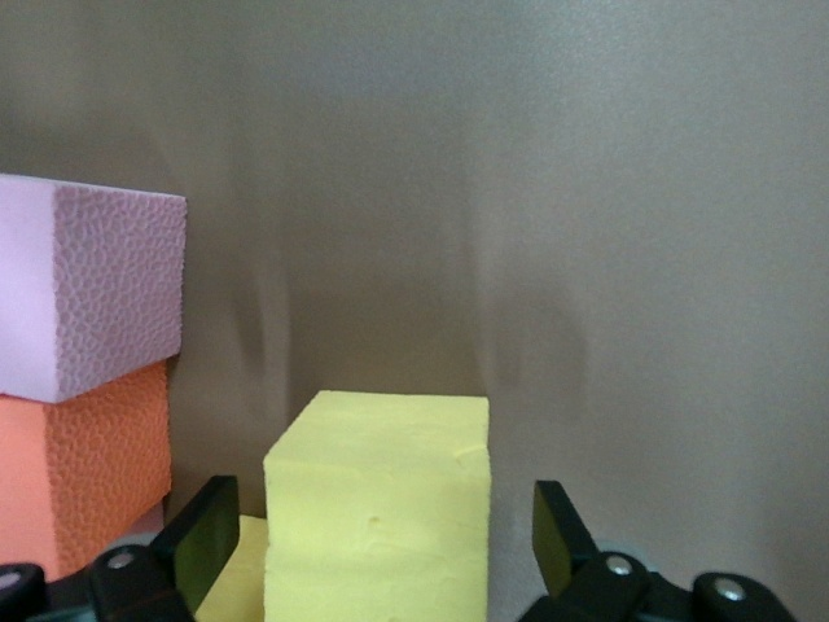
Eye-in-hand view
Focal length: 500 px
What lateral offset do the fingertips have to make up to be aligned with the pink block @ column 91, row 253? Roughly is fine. 8 cm to the left
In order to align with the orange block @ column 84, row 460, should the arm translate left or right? left
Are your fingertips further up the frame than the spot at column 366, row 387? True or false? false
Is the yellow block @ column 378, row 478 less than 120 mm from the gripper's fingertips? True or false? true
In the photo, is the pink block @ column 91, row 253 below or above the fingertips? above
